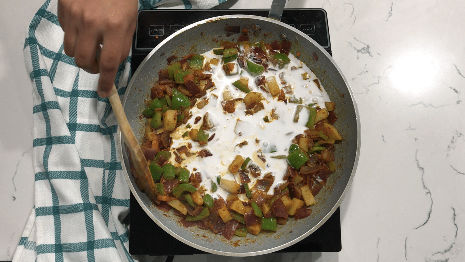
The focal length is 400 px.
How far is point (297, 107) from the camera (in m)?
0.55
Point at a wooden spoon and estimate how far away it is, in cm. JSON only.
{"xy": [132, 145], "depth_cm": 45.4}
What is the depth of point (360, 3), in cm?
61.6
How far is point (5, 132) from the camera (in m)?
0.57
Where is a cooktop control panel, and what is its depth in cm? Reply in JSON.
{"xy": [182, 18], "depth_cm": 55.4}
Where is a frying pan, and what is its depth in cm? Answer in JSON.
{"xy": [332, 85], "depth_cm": 54.2}
